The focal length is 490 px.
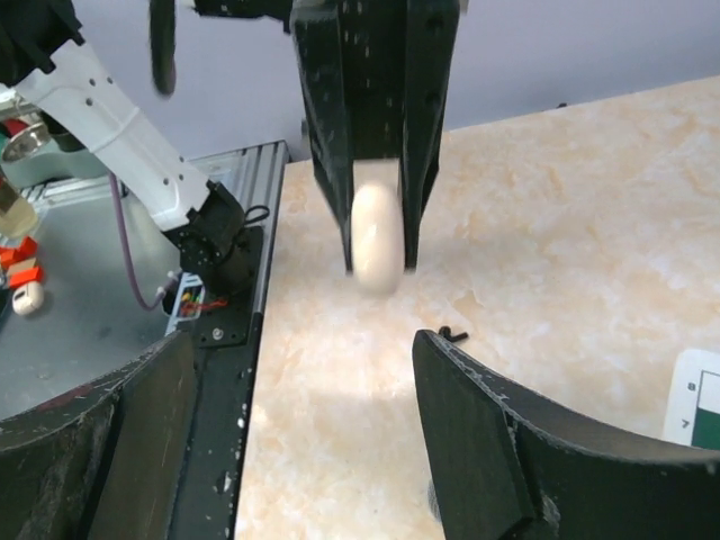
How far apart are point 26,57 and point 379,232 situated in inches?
14.39

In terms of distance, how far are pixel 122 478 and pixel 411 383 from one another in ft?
1.436

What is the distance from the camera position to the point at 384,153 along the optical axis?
0.279 meters

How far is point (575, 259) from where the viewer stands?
0.561 metres

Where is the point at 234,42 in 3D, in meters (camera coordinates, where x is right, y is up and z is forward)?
(-0.187, 0.340, 0.710)

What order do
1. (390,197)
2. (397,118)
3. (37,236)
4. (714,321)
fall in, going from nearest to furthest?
1. (390,197)
2. (397,118)
3. (714,321)
4. (37,236)

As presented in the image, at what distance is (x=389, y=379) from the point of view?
0.513m

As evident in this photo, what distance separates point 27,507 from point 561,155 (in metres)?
0.709

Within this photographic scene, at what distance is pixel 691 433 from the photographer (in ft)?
1.391

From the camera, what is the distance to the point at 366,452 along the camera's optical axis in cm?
46.9

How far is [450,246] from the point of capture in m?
0.611

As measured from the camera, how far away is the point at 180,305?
0.640m

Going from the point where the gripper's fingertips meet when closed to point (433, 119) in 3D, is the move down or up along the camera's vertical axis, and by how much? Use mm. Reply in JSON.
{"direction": "up", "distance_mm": 91}

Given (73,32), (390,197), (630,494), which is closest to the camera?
(630,494)

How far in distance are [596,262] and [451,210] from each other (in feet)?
0.599

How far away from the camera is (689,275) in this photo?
20.49 inches

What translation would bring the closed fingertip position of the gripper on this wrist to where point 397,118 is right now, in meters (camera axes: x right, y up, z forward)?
(0.037, 0.102, 0.114)

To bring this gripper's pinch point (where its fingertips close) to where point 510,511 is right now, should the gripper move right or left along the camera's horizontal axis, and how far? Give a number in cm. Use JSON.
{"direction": "right", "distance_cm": 4.2}

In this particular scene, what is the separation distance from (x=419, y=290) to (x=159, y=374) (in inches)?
19.04

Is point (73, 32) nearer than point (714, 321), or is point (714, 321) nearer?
point (73, 32)

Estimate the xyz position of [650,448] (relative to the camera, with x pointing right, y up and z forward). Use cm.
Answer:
(3.9, -2.4, 6.9)

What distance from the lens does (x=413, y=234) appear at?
243 millimetres

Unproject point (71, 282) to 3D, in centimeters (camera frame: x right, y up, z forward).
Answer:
(-45.1, -2.0, 72.1)

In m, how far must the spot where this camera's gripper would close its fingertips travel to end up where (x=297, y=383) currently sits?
0.402

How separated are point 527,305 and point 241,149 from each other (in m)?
0.562

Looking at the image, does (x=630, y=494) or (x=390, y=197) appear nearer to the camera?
(x=630, y=494)

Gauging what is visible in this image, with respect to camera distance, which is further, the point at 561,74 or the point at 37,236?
the point at 37,236
